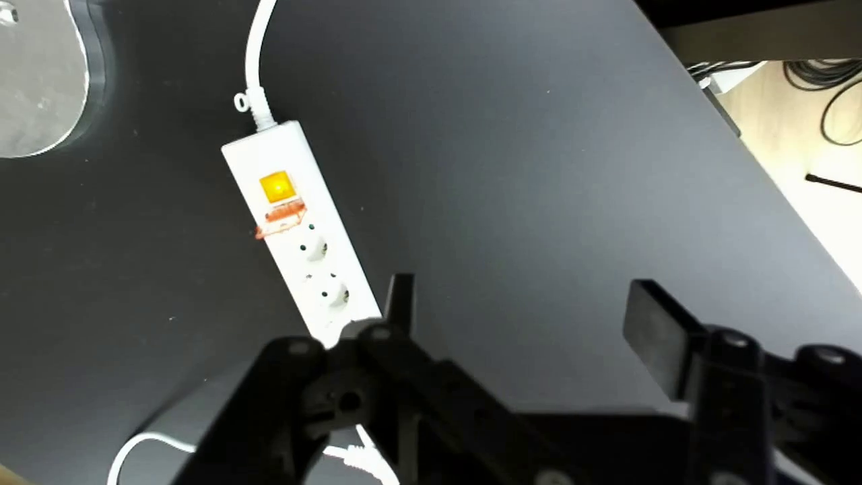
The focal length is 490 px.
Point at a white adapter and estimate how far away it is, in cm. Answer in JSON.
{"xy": [271, 159], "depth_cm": 34.8}
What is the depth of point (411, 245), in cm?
40.6
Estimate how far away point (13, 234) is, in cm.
40.7
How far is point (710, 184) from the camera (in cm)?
38.4
